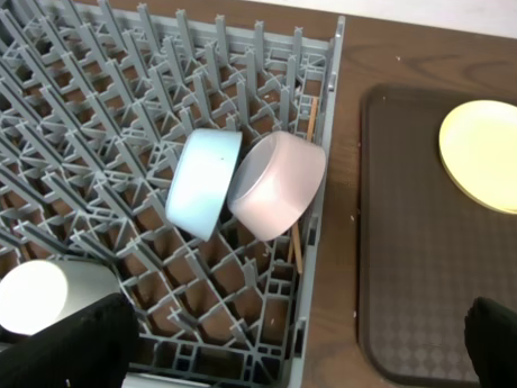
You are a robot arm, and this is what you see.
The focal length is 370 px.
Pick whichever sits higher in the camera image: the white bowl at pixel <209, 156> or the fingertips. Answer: The white bowl at pixel <209, 156>
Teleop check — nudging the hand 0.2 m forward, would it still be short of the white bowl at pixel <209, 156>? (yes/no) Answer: Yes
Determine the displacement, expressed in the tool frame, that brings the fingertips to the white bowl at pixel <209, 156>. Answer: Left by 0.082 m, down by 0.049 m and forward by 0.237 m
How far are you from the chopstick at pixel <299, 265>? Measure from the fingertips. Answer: 0.240 m
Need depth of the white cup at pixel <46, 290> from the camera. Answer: 0.295 m
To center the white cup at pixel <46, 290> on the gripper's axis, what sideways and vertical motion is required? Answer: Left by 0.207 m and down by 0.134 m
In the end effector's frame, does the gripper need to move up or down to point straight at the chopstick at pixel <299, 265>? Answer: Down
